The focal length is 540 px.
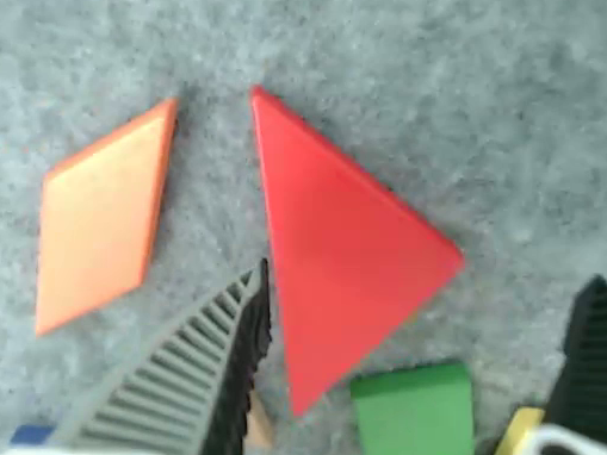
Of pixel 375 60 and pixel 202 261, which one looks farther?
pixel 202 261

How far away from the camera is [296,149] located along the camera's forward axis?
0.119m

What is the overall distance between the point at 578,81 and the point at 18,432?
0.182 metres

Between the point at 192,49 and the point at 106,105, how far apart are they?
0.078ft

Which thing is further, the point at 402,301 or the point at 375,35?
the point at 402,301

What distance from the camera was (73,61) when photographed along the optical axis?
0.384 feet

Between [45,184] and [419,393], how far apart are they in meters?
0.113

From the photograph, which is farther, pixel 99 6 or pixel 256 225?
pixel 256 225

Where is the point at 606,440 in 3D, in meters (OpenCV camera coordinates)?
(0.043, 0.030, 0.075)

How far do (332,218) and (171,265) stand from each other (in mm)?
46

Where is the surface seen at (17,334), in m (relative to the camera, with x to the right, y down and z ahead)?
(-0.079, 0.030, 0.154)

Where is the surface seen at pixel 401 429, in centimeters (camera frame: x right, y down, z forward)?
(2.9, 6.1, 16.3)

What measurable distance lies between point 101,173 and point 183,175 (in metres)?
0.019

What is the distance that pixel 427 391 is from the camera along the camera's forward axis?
0.156 metres

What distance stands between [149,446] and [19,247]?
8.4 centimetres

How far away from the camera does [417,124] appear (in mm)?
125

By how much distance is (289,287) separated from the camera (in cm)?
13.7

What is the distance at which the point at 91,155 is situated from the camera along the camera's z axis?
0.384ft

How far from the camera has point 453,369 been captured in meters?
0.159

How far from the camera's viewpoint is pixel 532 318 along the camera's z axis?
0.154 metres

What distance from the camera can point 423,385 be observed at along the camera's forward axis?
6.16 inches
